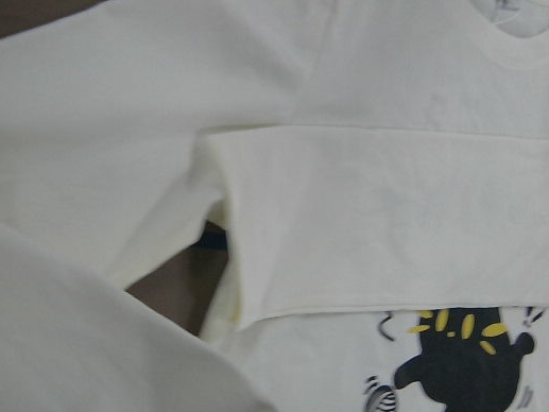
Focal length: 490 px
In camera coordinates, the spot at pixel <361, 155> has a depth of 32.1 centimetres.
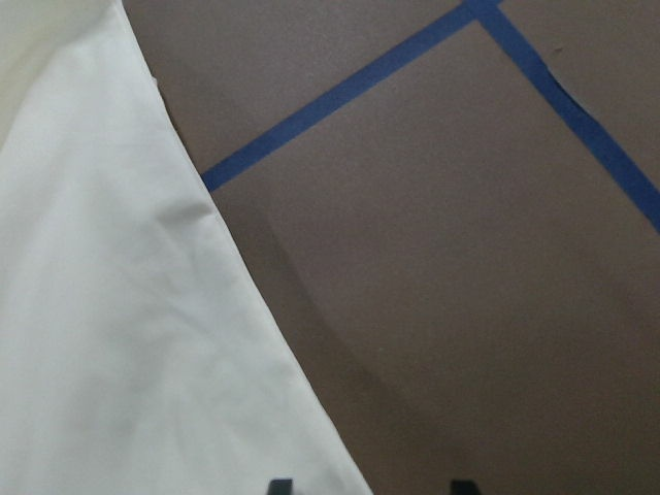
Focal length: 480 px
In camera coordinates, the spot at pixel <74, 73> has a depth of 23.9 centimetres.
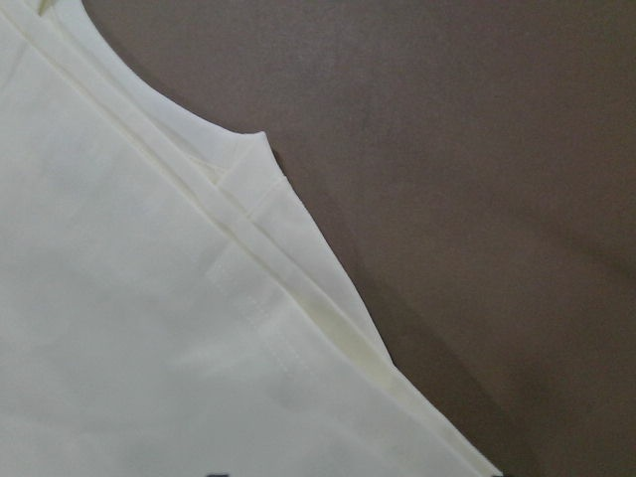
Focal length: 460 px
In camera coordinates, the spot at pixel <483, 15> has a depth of 18.4 centimetres.
